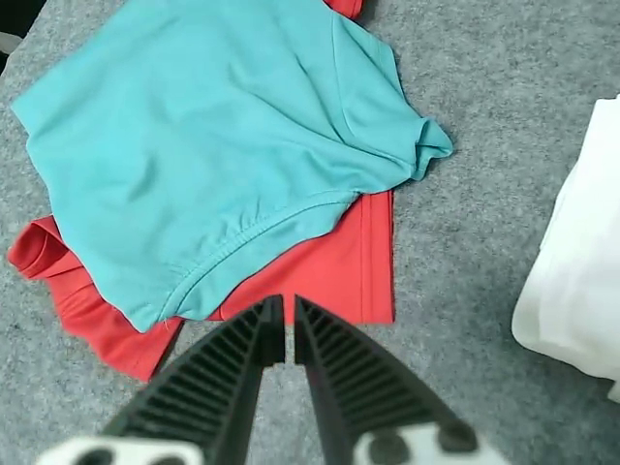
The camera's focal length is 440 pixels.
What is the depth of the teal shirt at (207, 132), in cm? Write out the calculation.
Actual span: about 23.2 cm
Endpoints: (59, 229), (364, 31)
Span in the image = sqrt((364 - 59)^2 + (229 - 31)^2) = 364 px
Depth = focal length * actual span / span in the image = 440 * 23.2 / 364 = 28.0 cm
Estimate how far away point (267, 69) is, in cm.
28.8
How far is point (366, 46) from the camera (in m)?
0.289
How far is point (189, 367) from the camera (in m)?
0.095
